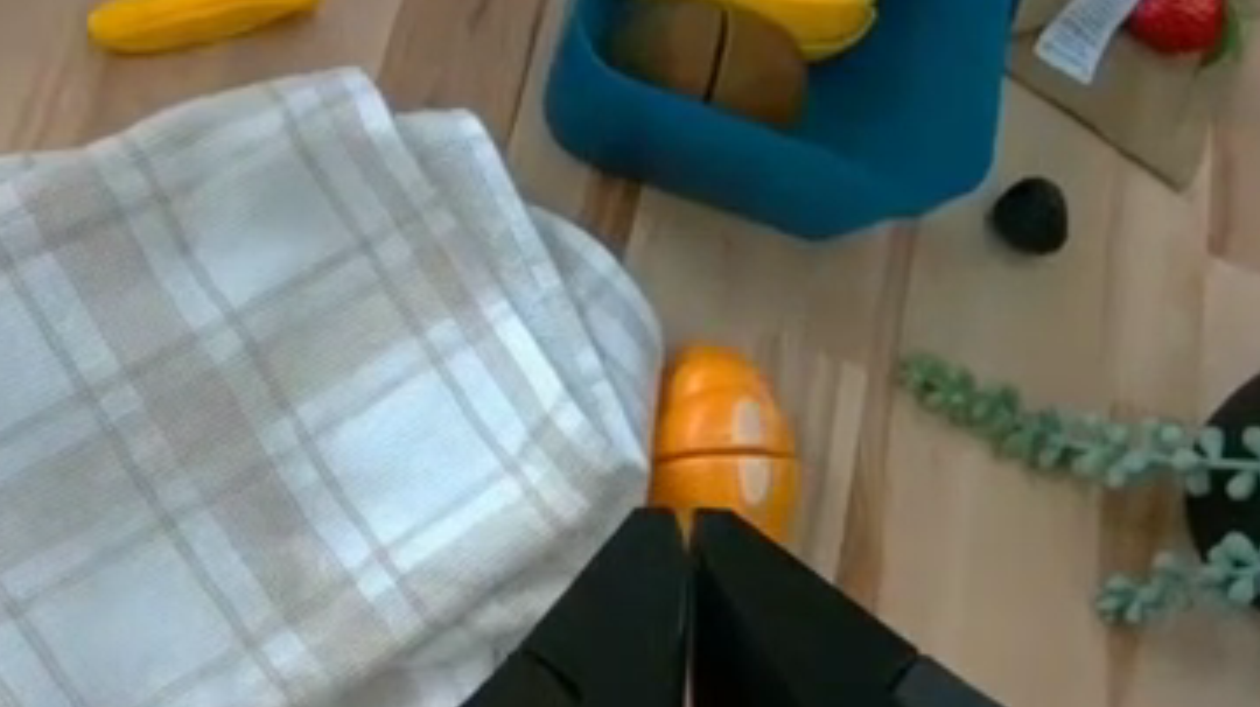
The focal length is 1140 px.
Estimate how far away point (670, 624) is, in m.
0.079
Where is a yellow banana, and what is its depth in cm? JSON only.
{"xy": [176, 15], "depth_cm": 31.4}
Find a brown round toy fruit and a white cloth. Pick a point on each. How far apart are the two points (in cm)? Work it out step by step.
Brown round toy fruit: pixel (698, 47), depth: about 32.2 cm
White cloth: pixel (96, 481), depth: about 27.0 cm
Difference in the image plane: about 19.0 cm
Depth difference = 32.2 - 27.0 = 5.2 cm
Distance = sqrt(difference in the image plane^2 + depth difference^2) = sqrt(19.0^2 + 5.2^2) = 19.7 cm
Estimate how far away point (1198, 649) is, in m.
0.382
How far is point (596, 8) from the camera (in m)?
0.355
